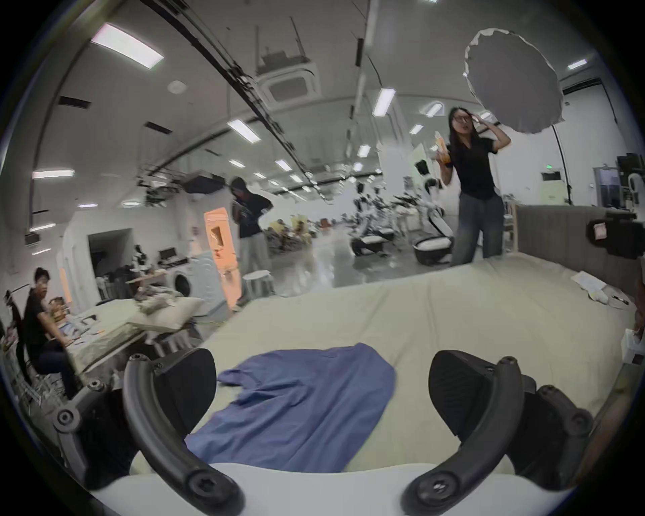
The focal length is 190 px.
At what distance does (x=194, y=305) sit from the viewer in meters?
1.064

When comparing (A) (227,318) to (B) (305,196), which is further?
(B) (305,196)

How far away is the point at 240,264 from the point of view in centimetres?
227.6

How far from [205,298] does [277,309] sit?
194.3 cm

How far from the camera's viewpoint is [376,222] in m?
4.915

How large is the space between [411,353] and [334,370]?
0.229 meters

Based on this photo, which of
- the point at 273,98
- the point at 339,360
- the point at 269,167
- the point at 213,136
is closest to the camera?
the point at 339,360

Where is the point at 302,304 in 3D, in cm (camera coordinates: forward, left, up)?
(101.8, 10.9, -24.7)

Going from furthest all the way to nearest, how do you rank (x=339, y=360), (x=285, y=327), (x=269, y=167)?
(x=269, y=167), (x=285, y=327), (x=339, y=360)

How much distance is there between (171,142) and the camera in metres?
4.538

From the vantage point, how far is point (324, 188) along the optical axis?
26.366 ft

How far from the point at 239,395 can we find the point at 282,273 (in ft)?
13.454

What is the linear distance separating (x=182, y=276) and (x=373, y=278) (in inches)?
104.47

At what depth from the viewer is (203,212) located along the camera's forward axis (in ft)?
22.239

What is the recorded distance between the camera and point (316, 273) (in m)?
3.710

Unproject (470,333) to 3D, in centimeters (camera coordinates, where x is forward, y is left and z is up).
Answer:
(45.7, -46.7, -23.6)

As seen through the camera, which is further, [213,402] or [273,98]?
[273,98]

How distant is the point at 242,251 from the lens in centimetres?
226.9

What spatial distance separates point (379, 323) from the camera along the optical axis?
675mm

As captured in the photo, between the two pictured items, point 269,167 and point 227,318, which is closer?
point 227,318

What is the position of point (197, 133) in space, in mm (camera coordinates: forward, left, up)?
(4713, 4347, 4329)

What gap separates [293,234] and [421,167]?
5.761m

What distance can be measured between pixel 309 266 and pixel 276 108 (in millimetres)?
3497
